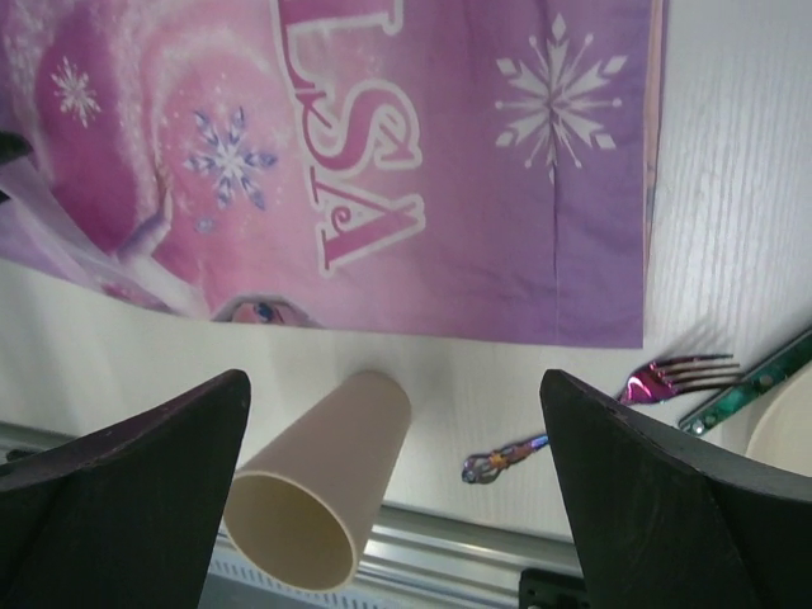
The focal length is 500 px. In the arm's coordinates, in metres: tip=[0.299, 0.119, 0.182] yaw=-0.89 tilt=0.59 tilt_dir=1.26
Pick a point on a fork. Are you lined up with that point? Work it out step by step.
Fork: at (664, 379)
Going straight down, the gripper lands at: (492, 246)
Error right in the image ≈ 0.106 m
Error up in the image ≈ -0.072 m
Image right, in the arm's axes = (cos(yaw), sin(yaw)) = (cos(-0.89), sin(-0.89)) = (0.629, -0.777)
Image up, in the arm's axes = (-sin(yaw), cos(yaw)) = (0.777, 0.629)
Move = error right × image right + error up × image up = 0.106 × (0.629, -0.777) + (-0.072) × (0.777, 0.629) = (0.011, -0.128) m
Target = tip + move = (0.299, 0.119) + (0.011, -0.128) = (0.310, -0.009) m
Length of the move = √(0.011² + (-0.128)²) = 0.128 m
Lined up (within 0.02 m)? 0.128 ≥ 0.02, so no
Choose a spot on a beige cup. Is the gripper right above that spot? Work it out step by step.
Beige cup: at (336, 449)
Going straight down, the gripper lands at: (492, 246)
Error right in the image ≈ -0.066 m
Error up in the image ≈ -0.106 m
Image right, in the arm's axes = (cos(yaw), sin(yaw)) = (cos(-0.89), sin(-0.89)) = (0.629, -0.777)
Image up, in the arm's axes = (-sin(yaw), cos(yaw)) = (0.777, 0.629)
Move = error right × image right + error up × image up = -0.066 × (0.629, -0.777) + (-0.106) × (0.777, 0.629) = (-0.124, -0.015) m
Target = tip + move = (0.299, 0.119) + (-0.124, -0.015) = (0.175, 0.104) m
Length of the move = √((-0.124)² + (-0.015)²) = 0.125 m
Lined up (within 0.02 m)? 0.125 ≥ 0.02, so no
